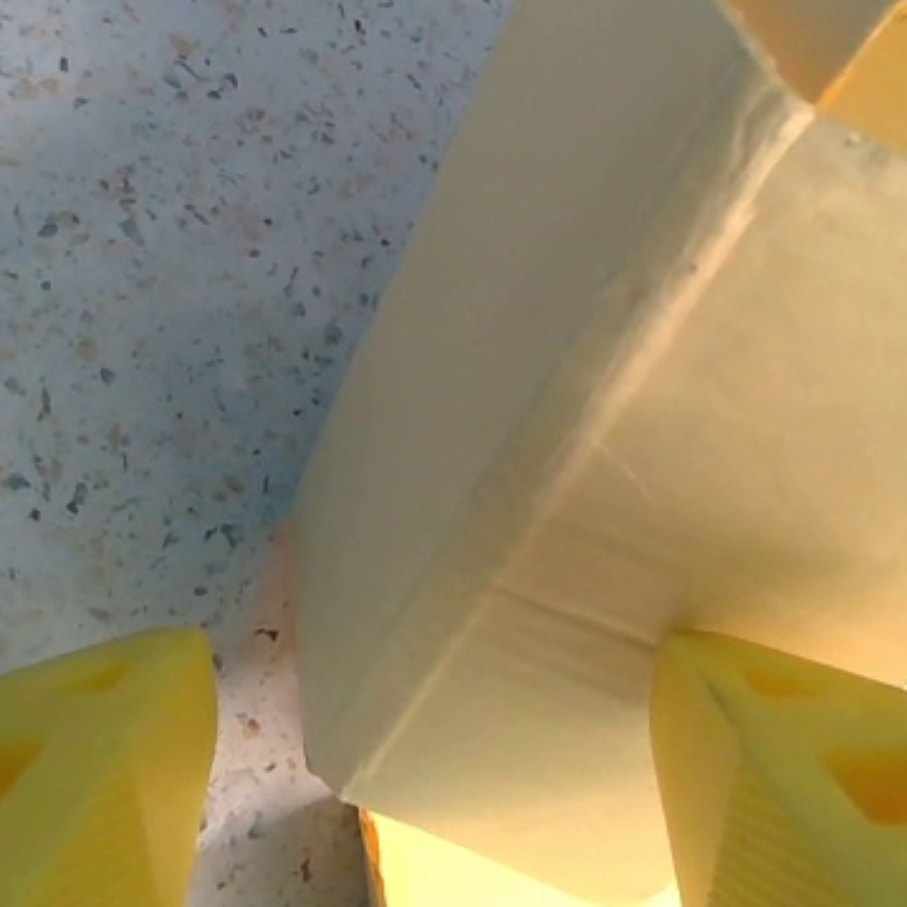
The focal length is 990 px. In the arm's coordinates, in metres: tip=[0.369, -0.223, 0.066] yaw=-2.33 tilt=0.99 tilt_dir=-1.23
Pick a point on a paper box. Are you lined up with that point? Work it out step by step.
Paper box: at (799, 332)
Where the gripper would land, going straight down: (429, 680)
Offset right in the image ≈ 0.003 m
Offset up in the image ≈ 0.024 m
Image right, in the arm's axes = (cos(yaw), sin(yaw)) = (cos(-2.33), sin(-2.33)) = (-0.688, -0.725)
Image up, in the arm's axes = (-sin(yaw), cos(yaw)) = (0.725, -0.688)
Move = offset right × image right + offset up × image up = 0.003 × (-0.688, -0.725) + 0.024 × (0.725, -0.688) = (0.015, -0.019) m
Goal = tip + move = (0.369, -0.223) + (0.015, -0.019) = (0.384, -0.242) m
Length of the move = √(0.015² + (-0.019)²) = 0.024 m
Lined up (within 0.02 m)? 0.024 ≥ 0.02, so no
